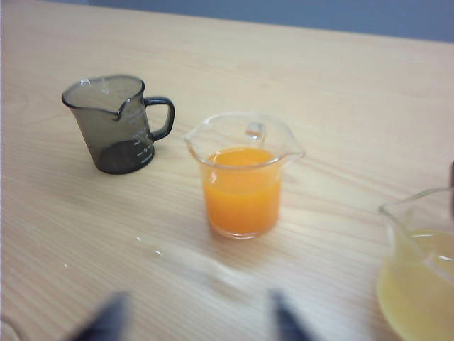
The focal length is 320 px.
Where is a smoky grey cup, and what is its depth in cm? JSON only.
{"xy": [116, 124], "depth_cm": 23.0}
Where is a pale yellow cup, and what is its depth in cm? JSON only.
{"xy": [419, 263], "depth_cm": 17.3}
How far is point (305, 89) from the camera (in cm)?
36.6
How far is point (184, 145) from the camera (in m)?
0.29
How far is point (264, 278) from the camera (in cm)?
18.2
